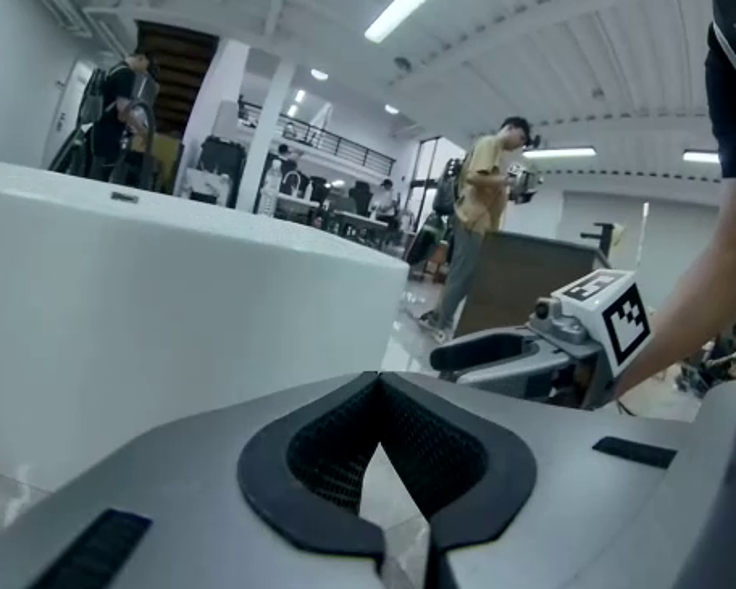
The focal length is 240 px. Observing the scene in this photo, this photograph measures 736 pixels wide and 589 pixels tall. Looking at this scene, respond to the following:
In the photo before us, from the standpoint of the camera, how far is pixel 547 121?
246.1 centimetres

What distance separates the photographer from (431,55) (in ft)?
6.429

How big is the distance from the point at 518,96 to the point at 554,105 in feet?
1.644

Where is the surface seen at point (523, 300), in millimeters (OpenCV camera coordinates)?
(604, 40, 860)

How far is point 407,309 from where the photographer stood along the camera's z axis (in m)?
2.348

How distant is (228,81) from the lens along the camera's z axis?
8.840 ft

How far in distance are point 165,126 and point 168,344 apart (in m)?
5.099

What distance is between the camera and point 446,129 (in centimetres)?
349.5

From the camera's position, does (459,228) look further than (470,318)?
Yes

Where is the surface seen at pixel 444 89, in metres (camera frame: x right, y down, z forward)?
(1.070, -2.802, 2.555)

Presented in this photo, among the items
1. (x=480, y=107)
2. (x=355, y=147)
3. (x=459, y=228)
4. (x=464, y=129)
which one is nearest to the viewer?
(x=459, y=228)

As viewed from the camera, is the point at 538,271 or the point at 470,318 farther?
the point at 470,318

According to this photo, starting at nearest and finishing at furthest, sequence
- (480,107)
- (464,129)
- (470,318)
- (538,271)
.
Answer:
(538,271), (470,318), (480,107), (464,129)

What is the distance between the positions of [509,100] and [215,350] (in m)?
3.948

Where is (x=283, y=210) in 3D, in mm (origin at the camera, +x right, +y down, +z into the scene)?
(-1089, -1048, 2884)

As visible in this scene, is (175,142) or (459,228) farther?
(175,142)

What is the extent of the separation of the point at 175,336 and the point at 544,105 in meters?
4.036

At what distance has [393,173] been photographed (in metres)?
5.192

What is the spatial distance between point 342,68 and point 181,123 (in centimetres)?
296.6

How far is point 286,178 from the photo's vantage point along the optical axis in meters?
2.774

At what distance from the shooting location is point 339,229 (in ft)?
11.361

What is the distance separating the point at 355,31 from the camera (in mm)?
1794

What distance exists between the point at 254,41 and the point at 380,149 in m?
3.452
